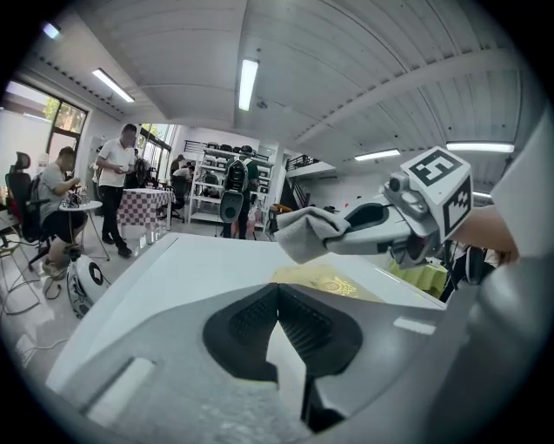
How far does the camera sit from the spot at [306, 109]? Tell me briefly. Close to 221 cm.
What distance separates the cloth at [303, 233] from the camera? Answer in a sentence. That's 16 cm.
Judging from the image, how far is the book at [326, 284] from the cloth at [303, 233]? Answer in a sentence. It comes to 16 cm.
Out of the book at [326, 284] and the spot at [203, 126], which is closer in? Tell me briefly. Looks like the book at [326, 284].
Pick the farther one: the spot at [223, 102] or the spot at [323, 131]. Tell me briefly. the spot at [323, 131]
